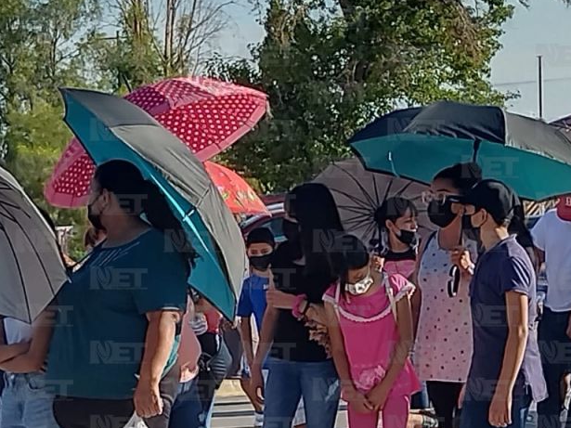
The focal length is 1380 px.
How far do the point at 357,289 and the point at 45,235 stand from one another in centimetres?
192

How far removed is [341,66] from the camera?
19.7 m

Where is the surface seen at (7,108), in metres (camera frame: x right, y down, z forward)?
(-8.05, -3.07, 39.81)

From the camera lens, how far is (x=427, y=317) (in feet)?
25.7

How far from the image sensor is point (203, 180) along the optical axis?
5.74 meters

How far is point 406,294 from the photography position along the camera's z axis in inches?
284

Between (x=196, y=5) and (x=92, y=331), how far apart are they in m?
19.7

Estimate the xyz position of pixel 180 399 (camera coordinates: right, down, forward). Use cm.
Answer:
(-59, 104, 769)

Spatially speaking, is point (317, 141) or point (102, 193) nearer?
point (102, 193)

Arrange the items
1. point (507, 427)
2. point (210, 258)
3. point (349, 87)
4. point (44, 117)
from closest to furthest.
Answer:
point (210, 258) → point (507, 427) → point (349, 87) → point (44, 117)

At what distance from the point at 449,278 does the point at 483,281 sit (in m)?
0.82

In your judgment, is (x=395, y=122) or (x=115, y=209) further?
(x=395, y=122)

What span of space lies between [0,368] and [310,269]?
1857mm

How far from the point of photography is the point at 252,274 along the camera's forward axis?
9715 mm

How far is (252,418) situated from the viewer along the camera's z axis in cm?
1421

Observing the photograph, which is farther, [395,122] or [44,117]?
[44,117]

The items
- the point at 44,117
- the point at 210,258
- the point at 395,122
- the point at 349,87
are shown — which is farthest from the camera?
the point at 44,117

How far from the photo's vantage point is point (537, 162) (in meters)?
7.75

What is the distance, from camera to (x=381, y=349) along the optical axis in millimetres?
7112

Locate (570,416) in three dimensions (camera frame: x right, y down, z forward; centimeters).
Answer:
(225, 160, 1089)

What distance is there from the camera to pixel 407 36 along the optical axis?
19.5m

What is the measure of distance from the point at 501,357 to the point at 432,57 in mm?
13175

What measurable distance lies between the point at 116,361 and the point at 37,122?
31.7m
